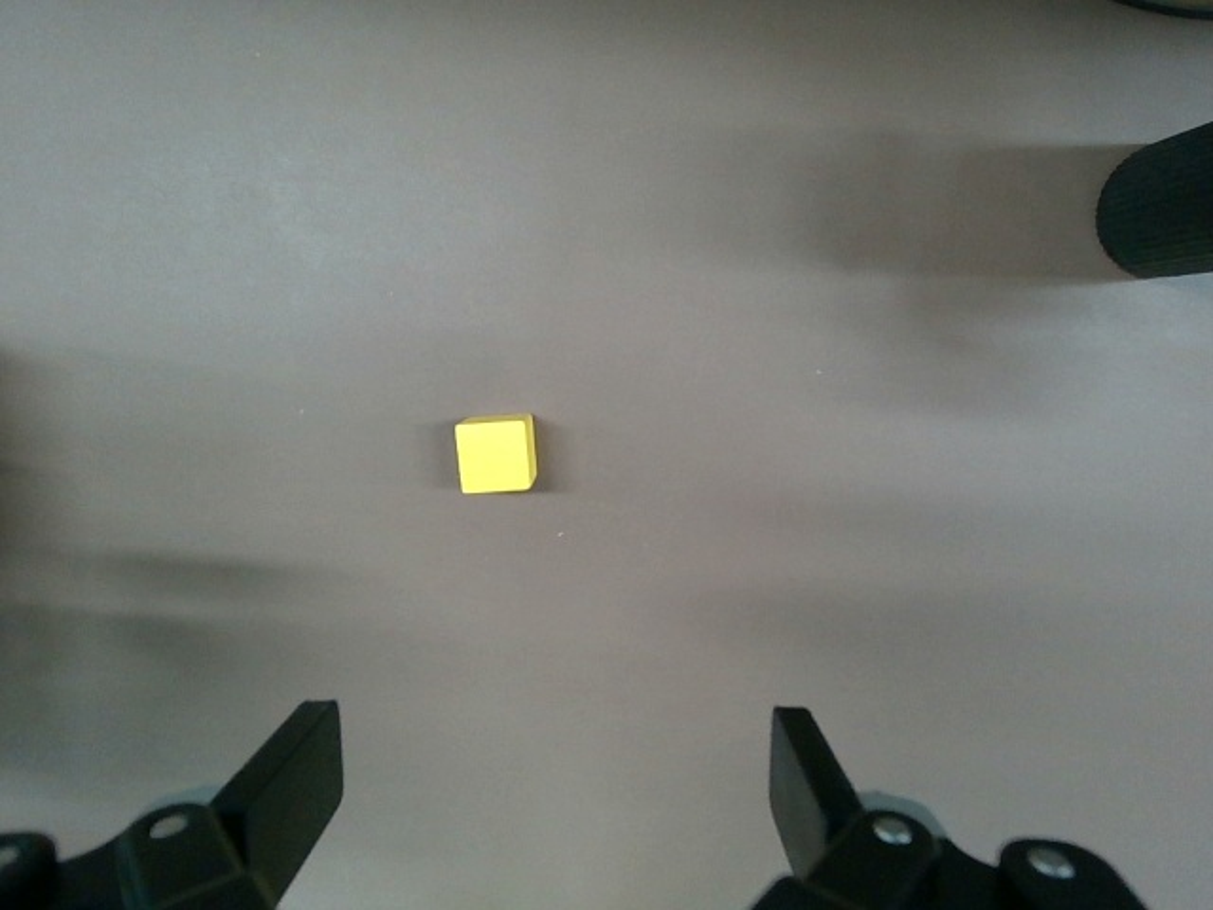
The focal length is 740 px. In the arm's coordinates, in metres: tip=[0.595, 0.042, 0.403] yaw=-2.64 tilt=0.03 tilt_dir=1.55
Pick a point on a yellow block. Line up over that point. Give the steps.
Yellow block: at (495, 446)
Going straight down, the gripper lands at: (600, 460)
Offset right in the image ≈ -0.071 m
Offset up in the image ≈ 0.018 m
Image right, in the arm's axes = (cos(yaw), sin(yaw)) = (cos(-2.64), sin(-2.64)) = (-0.877, -0.481)
Image up, in the arm's axes = (-sin(yaw), cos(yaw)) = (0.481, -0.877)
Move = offset right * image right + offset up * image up = -0.071 * (-0.877, -0.481) + 0.018 * (0.481, -0.877) = (0.071, 0.018) m
Target = tip + move = (0.595, 0.042) + (0.071, 0.018) = (0.666, 0.060) m
Length of the move = sqrt(0.071^2 + 0.018^2) = 0.073 m
Lined up before moving (within 0.02 m)? 0.073 >= 0.02, so no
